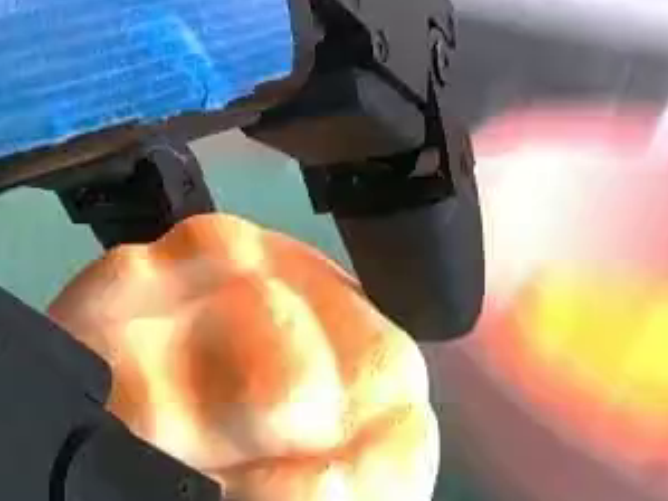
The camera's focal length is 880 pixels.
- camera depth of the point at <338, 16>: 11cm
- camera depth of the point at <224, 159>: 47cm
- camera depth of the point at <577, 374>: 30cm
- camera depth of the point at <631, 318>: 31cm
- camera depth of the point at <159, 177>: 13cm
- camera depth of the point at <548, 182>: 34cm
